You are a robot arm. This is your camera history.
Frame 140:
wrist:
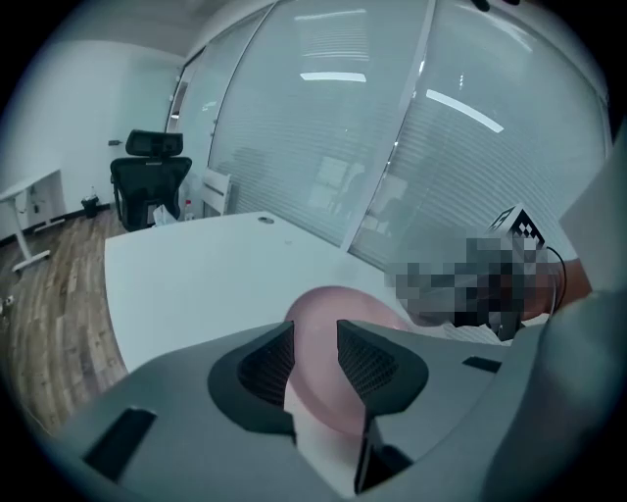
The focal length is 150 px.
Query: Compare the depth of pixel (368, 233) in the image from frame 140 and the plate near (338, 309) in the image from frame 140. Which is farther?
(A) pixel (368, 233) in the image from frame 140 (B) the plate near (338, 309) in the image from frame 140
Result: (A)
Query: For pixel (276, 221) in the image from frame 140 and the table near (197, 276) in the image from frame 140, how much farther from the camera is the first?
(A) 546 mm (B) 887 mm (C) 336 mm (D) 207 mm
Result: (C)
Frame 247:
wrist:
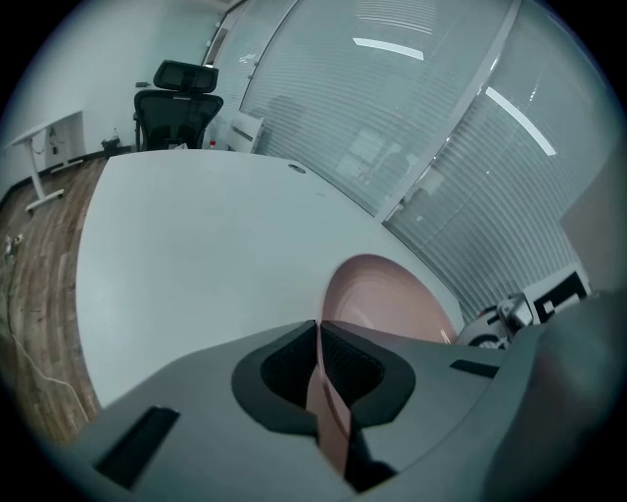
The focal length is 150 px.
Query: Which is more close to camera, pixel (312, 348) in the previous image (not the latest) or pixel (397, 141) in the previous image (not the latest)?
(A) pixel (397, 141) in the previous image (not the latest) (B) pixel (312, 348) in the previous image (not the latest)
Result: (B)
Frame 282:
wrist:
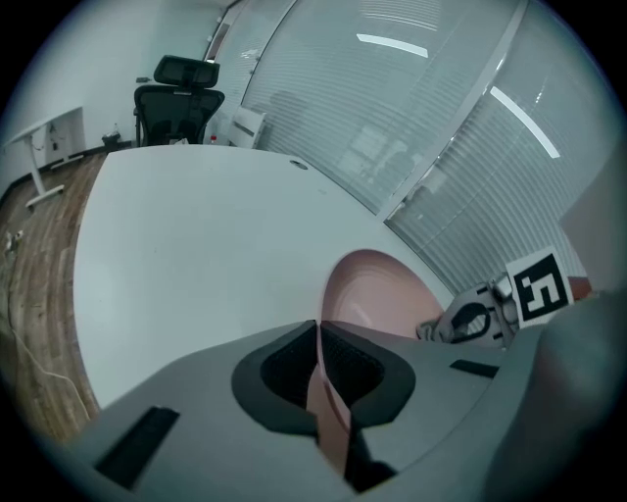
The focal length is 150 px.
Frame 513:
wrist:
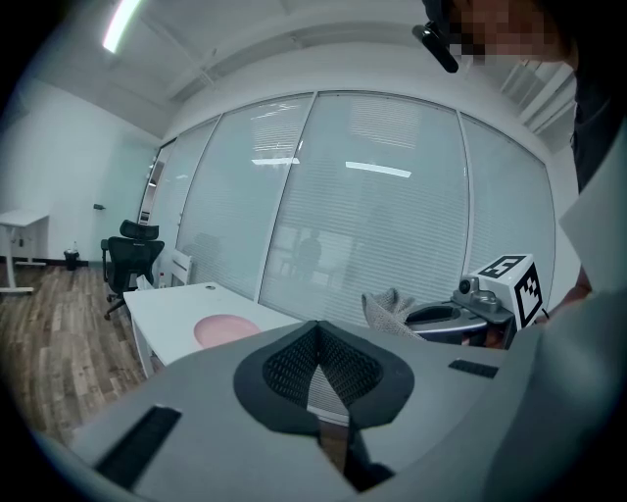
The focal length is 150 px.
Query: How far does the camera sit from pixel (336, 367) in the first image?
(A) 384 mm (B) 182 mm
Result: (B)
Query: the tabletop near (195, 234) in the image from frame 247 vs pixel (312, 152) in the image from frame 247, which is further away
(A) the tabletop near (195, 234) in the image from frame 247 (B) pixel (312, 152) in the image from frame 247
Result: (B)
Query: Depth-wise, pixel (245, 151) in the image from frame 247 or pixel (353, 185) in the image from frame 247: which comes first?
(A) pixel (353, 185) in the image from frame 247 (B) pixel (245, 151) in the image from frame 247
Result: (A)
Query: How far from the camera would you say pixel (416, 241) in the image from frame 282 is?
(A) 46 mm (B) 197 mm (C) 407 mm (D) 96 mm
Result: (C)
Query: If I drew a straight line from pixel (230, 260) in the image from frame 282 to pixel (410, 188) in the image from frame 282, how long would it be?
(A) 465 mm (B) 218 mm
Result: (A)
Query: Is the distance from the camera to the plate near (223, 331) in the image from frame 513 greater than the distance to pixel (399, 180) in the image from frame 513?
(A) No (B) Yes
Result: (A)
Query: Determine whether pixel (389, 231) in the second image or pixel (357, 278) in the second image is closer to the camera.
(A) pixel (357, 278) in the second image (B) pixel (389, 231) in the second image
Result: (A)
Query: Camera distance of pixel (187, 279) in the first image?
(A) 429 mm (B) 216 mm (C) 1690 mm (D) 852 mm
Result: (B)
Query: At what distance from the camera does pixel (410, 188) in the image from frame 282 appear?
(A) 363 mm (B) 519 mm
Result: (A)
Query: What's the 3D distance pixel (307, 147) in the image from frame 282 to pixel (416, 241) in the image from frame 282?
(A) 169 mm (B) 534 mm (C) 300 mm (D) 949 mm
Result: (B)
